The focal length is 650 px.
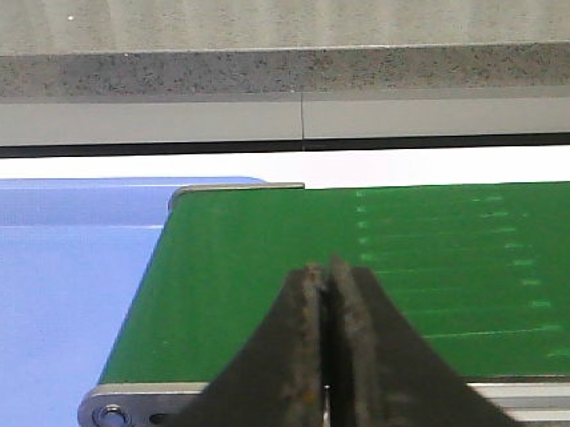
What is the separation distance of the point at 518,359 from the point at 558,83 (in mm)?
343

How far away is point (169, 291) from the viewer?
30.9 cm

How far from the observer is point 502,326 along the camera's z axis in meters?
0.274

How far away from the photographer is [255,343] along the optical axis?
0.087 m

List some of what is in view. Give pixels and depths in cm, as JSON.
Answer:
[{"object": "belt", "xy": [457, 273], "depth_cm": 30.6}, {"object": "blue tray", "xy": [5, 326], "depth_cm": 40.0}]

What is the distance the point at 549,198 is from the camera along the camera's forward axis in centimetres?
35.4

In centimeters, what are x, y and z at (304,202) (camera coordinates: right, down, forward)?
(1.1, -0.6, 36.7)

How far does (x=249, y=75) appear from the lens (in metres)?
0.543

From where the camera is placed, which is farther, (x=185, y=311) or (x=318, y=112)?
(x=318, y=112)

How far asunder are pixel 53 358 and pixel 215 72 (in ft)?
0.876

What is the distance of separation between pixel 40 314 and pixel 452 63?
0.354 m

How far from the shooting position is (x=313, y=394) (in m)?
0.076

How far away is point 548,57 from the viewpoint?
0.515 m

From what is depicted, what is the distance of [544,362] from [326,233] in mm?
125

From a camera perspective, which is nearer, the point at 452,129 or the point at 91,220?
the point at 91,220

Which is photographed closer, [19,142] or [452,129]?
[452,129]

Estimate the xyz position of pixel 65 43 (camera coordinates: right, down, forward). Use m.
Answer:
(-0.188, -0.147, 0.570)

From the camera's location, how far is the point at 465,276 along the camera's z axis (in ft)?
0.996
